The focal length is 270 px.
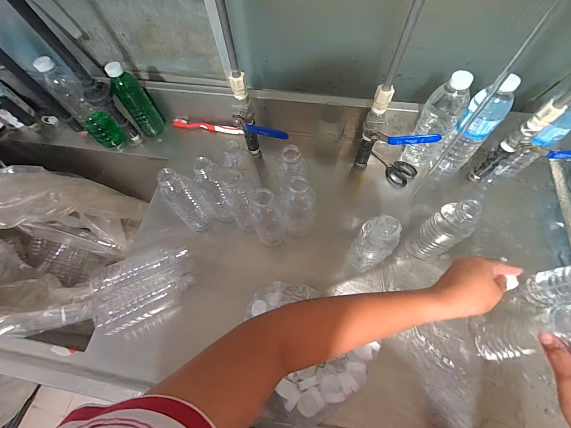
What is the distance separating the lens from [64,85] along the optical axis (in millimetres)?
568

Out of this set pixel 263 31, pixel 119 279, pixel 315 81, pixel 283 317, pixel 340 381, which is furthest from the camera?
pixel 315 81

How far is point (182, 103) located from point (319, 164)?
379 millimetres

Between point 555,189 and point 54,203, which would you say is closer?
point 555,189

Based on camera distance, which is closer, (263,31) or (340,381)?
(340,381)

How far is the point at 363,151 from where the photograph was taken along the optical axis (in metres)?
0.573

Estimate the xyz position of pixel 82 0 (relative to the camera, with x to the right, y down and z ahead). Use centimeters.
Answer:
(-46.3, -48.6, 61.5)

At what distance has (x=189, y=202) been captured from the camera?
1.783ft

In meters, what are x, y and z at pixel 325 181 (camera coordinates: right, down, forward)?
(0.104, -0.084, 0.695)

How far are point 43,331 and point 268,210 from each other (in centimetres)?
53.0

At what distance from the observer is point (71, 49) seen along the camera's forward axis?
67.6 cm

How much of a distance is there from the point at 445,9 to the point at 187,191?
604mm

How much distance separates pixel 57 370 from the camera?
0.497 m

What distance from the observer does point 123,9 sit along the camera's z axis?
2.002ft

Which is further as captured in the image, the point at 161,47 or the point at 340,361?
the point at 161,47

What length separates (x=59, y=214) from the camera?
25.83 inches

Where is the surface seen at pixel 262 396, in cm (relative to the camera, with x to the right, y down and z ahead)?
(-2.4, 18.9, 27.9)

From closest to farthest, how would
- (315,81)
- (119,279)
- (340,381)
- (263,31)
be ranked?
1. (340,381)
2. (119,279)
3. (263,31)
4. (315,81)

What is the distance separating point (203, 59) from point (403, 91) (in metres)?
0.496

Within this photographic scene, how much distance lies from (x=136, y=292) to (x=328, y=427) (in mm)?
398

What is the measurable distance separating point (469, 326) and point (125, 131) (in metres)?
0.845

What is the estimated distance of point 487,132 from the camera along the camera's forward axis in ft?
1.579

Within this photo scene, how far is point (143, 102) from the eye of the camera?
62.9 centimetres
